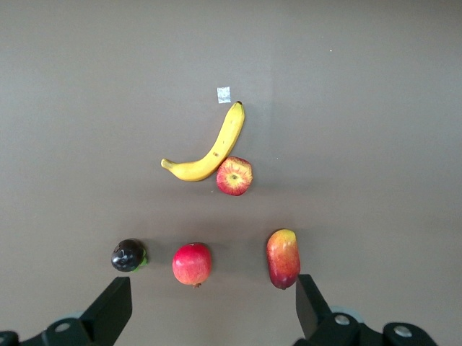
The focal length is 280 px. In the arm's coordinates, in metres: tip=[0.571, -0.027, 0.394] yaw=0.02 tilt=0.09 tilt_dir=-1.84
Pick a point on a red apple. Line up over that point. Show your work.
Red apple: pixel (234, 176)
Where the gripper would land: (232, 178)
Gap right in the image ≈ 0.005 m
Gap up in the image ≈ 0.002 m
Image right, in the arm's axes = (cos(yaw), sin(yaw)) = (cos(0.02), sin(0.02)) = (1.000, 0.020)
Image up, in the arm's axes = (-sin(yaw), cos(yaw)) = (-0.020, 1.000)
Move = gap right × image right + gap up × image up = 0.005 × (1.000, 0.020) + 0.002 × (-0.020, 1.000) = (0.005, 0.002) m
Goal = tip + move = (0.571, -0.027) + (0.005, 0.002) = (0.576, -0.025) m
Distance to move = √(0.005² + 0.002²) = 0.005 m
Lined up to begin with (within 0.02 m)? 0.005 < 0.02, so yes
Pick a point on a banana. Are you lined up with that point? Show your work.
Banana: pixel (195, 171)
Where the gripper would land: (232, 178)
Gap right in the image ≈ -0.070 m
Gap up in the image ≈ 0.009 m
Image right, in the arm's axes = (cos(yaw), sin(yaw)) = (cos(0.02), sin(0.02)) = (1.000, 0.020)
Image up, in the arm's axes = (-sin(yaw), cos(yaw)) = (-0.020, 1.000)
Move = gap right × image right + gap up × image up = -0.070 × (1.000, 0.020) + 0.009 × (-0.020, 1.000) = (-0.070, 0.008) m
Goal = tip + move = (0.571, -0.027) + (-0.070, 0.008) = (0.501, -0.019) m
Distance to move = √((-0.070)² + 0.008²) = 0.070 m
Lined up (within 0.02 m)? 0.070 ≥ 0.02, so no
